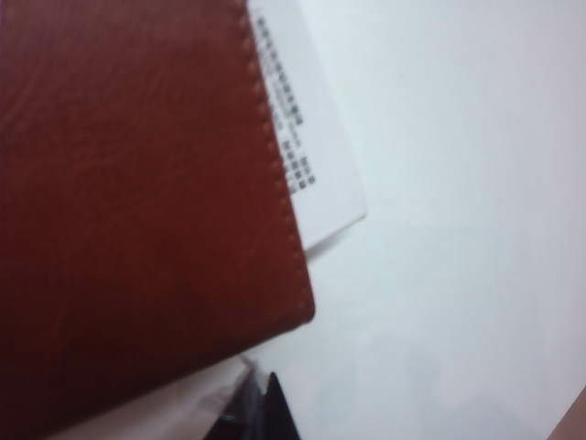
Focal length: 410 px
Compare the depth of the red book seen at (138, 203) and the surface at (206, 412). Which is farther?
the surface at (206, 412)
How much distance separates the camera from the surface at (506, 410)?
19.8 centimeters
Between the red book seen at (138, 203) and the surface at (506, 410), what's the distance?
20.0 centimeters
